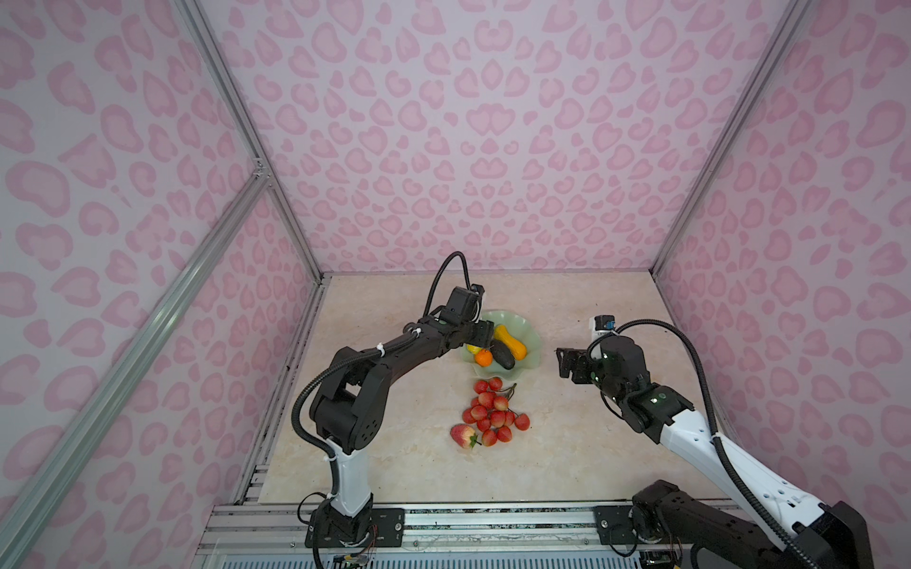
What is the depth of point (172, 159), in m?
0.68
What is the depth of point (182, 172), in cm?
70.9
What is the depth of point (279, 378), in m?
1.03
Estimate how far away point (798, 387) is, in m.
0.76
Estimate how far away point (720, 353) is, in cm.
97.6
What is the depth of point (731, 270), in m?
0.94
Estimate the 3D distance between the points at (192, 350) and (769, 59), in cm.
136.8
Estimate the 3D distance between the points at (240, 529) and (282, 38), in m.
1.06
